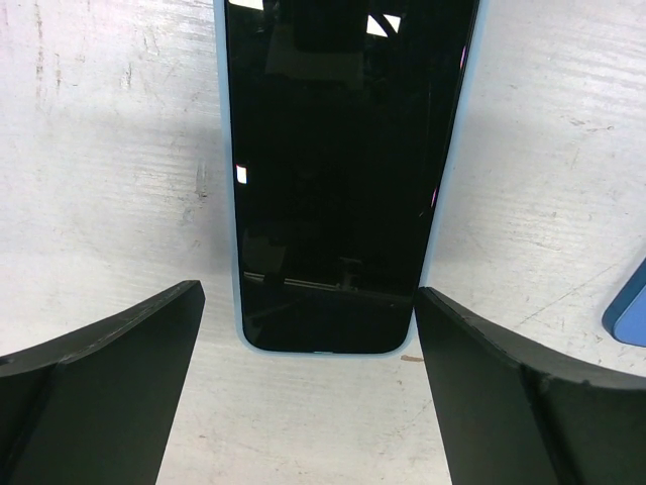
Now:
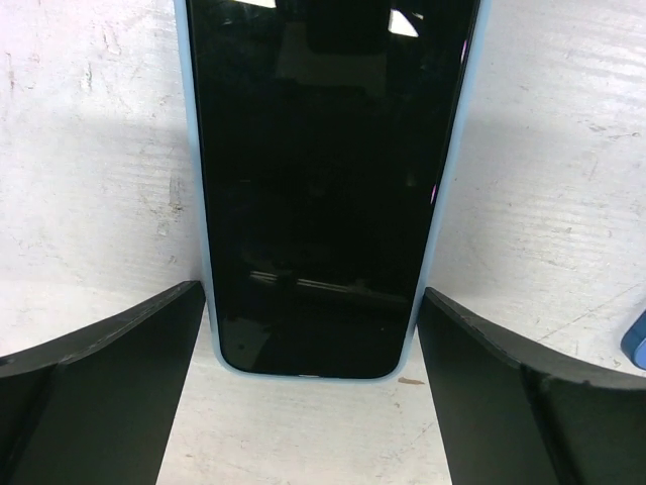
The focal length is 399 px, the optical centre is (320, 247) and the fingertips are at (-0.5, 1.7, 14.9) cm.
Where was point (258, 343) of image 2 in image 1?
[276, 321]
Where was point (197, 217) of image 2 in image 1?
[224, 204]
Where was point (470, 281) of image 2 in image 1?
[468, 262]
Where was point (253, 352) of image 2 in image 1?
[271, 330]
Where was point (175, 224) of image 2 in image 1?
[199, 210]
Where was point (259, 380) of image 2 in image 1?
[273, 359]
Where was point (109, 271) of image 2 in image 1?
[136, 255]
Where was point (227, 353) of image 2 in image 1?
[247, 331]
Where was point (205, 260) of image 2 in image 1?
[228, 242]
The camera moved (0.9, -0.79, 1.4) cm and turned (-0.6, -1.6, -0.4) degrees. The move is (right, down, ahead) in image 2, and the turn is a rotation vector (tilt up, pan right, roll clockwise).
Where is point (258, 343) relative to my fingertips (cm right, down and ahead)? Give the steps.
In image 1: (276, 321)
Lens distortion: small
Without the rotation = (276, 321) rotated by (0.6, 1.6, 0.4) degrees = (287, 316)
Shift in x = 287 − 258 = 29 px
Pixels from centre = 287 − 320 = -33 px
Depth = (focal length × move right − pixels from centre × move ahead) ÷ shift = (399 × 0.9 − (-33) × 1.4) ÷ 29 = (359.1 − (-46.2)) ÷ 29 = 405.3 ÷ 29 = 14.0 cm
Right of the camera = (x − centre x) × depth ÷ focal length = (258 − 320) × 14.0 ÷ 399 = -2.2 cm
Down from the camera = (y − centre y) × depth ÷ focal length = (343 − 247) × 14.0 ÷ 399 = 3.4 cm
Offset = (right, down, depth) − fingertips = (-2.2, 3.4, 14.0) − (-0.5, 1.7, 14.9) = (-1.7, 1.7, -0.9) cm
Is that point where the fingertips would close? yes
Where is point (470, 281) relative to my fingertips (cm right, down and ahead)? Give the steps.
In image 1: (468, 262)
Lens distortion: small
Without the rotation = (468, 262) rotated by (0.6, 1.6, 0.4) degrees = (481, 259)
Shift in y = 259 − 281 = -22 px
Pixels from centre = 259 − 247 = 12 px
Depth = (focal length × move down − pixels from centre × move ahead) ÷ shift = (399 × (-0.79) − 12 × 1.4) ÷ (-22) = (-315.21 − 16.8) ÷ (-22) = -332.01 ÷ (-22) = 15.1 cm
Right of the camera = (x − centre x) × depth ÷ focal length = (470 − 320) × 15.1 ÷ 399 = 5.7 cm
Down from the camera = (y − centre y) × depth ÷ focal length = (281 − 247) × 15.1 ÷ 399 = 1.3 cm
Offset = (right, down, depth) − fingertips = (5.7, 1.3, 15.1) − (-0.5, 1.7, 14.9) = (6.2, -0.4, 0.2) cm
Is that point where the fingertips would close? no
